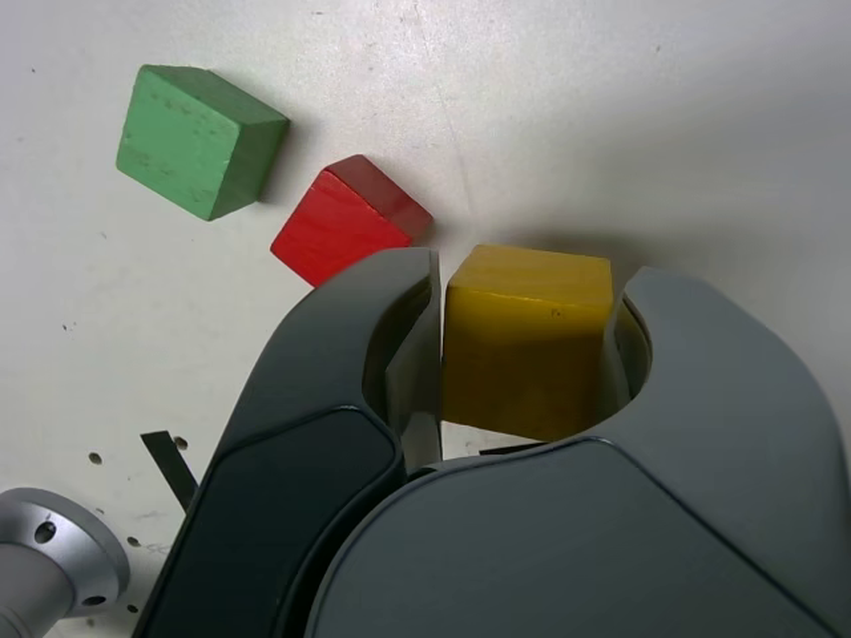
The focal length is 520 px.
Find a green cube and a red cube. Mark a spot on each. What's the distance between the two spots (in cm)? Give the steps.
Green cube: at (200, 140), depth ≈ 18.4 cm
Red cube: at (353, 213), depth ≈ 18.4 cm
Difference across the image ≈ 6.1 cm
Depth difference = 18.4 - 18.4 = 0.0 cm
Straight-line distance = sqrt(difference across the image^2 + depth difference^2) = sqrt(6.1^2 + 0.0^2) = 6.1 cm
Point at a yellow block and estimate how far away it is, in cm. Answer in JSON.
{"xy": [527, 311], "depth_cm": 11.1}
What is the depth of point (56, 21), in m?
0.212
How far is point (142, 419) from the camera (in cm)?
29.7
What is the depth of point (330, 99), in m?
0.204
